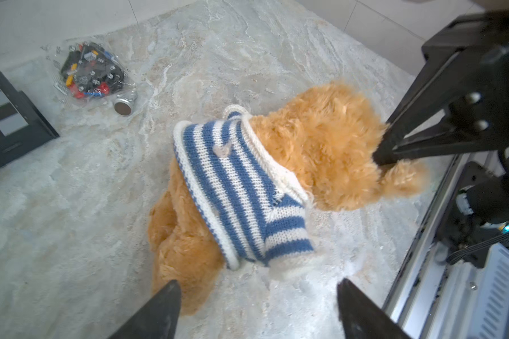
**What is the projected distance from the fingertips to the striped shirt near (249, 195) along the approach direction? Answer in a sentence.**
Along the gripper's pointing direction, the striped shirt near (249, 195) lies ahead of the fingertips by 5.8cm.

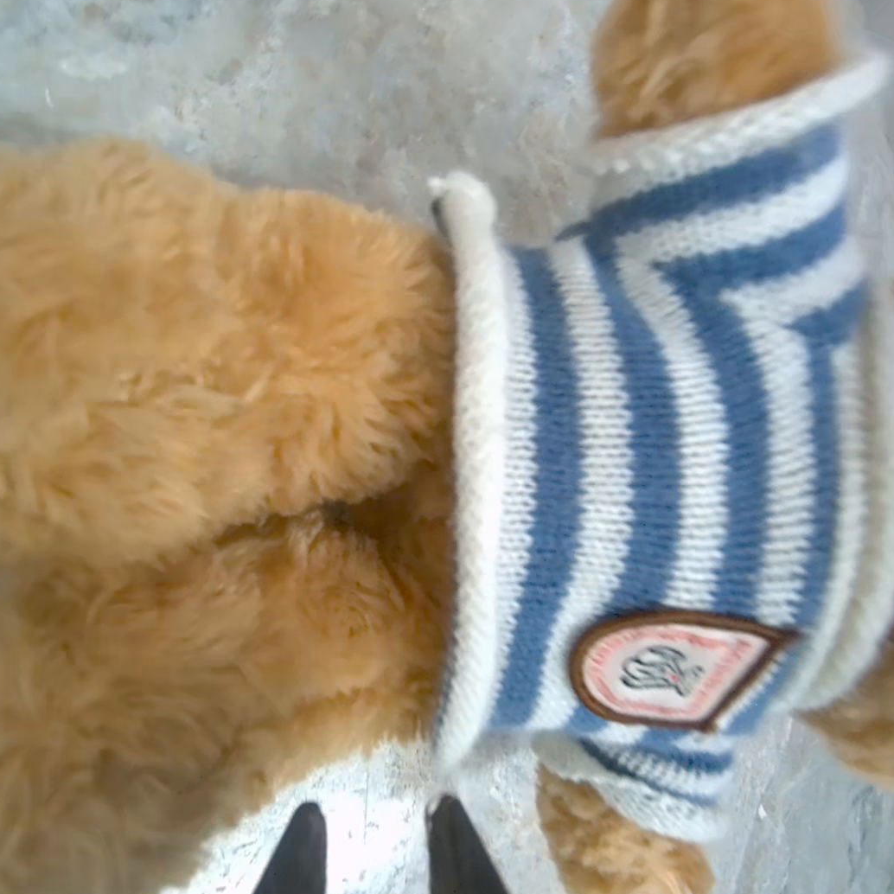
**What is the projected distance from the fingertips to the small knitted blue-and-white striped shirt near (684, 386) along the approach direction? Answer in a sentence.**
Along the gripper's pointing direction, the small knitted blue-and-white striped shirt near (684, 386) lies ahead of the fingertips by 2.9cm.

